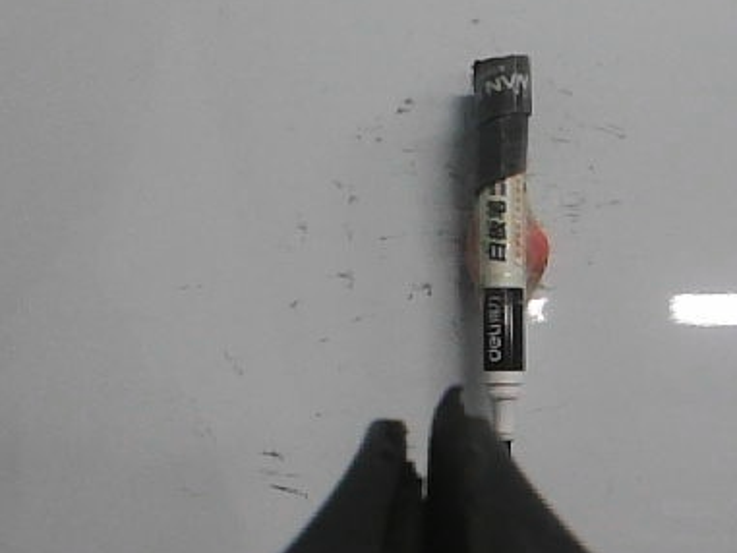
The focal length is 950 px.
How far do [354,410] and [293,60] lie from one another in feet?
0.43

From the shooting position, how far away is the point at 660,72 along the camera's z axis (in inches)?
13.54

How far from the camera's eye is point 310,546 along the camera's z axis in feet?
0.30

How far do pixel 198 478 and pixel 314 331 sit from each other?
0.219 feet

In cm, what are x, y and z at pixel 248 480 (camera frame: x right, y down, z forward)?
(-4.3, 7.3, 34.6)

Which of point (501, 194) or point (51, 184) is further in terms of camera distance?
point (51, 184)

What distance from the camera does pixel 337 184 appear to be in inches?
13.81

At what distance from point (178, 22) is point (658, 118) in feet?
0.60

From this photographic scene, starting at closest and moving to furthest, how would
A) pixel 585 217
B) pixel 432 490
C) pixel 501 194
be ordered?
pixel 432 490, pixel 501 194, pixel 585 217

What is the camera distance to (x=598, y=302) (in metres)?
0.34

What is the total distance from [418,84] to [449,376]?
10.9 centimetres

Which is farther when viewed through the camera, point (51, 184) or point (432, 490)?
point (51, 184)

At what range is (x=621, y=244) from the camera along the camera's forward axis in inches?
13.40

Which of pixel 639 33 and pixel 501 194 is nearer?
pixel 501 194

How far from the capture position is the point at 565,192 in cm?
34.4

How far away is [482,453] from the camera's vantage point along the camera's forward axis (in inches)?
4.33

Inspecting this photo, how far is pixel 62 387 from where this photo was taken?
1.161ft

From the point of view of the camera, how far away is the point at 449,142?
0.35 meters

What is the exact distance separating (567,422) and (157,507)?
150mm

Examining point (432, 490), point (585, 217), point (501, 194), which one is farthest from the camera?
point (585, 217)

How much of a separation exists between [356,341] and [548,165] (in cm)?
9.6

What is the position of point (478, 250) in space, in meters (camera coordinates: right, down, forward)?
(0.038, -0.009, 0.322)

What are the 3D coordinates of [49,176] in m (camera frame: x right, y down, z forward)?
(-0.117, -0.037, 0.361)
